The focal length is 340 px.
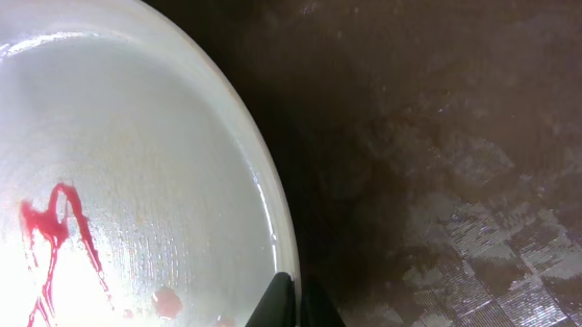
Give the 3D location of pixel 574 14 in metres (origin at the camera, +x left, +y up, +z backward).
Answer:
(-0.073, 0.038, -0.085)

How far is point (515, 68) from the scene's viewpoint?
3.51 inches

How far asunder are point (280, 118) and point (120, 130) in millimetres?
61

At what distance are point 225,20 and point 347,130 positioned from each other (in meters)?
0.054

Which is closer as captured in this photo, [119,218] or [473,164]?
[473,164]

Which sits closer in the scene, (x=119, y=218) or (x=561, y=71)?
(x=561, y=71)

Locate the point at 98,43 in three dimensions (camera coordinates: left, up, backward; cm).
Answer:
(7.1, 4.4, -12.5)

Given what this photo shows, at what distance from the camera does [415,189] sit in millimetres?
97

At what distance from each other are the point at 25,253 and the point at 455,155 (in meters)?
0.168

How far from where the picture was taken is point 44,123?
133mm

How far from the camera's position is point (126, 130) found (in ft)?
0.404

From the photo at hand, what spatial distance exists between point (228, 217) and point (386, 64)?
70 millimetres

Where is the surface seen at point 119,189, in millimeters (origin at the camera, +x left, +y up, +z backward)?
(63, -9, -125)

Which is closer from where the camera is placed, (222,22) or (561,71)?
(561,71)

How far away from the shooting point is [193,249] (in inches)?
4.65

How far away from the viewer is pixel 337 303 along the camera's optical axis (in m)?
0.105

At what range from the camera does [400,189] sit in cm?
9.8

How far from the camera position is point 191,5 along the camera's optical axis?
0.115 metres

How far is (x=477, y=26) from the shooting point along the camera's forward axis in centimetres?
9.1

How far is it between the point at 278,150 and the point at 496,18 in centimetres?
7.1

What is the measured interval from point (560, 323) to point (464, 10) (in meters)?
0.088
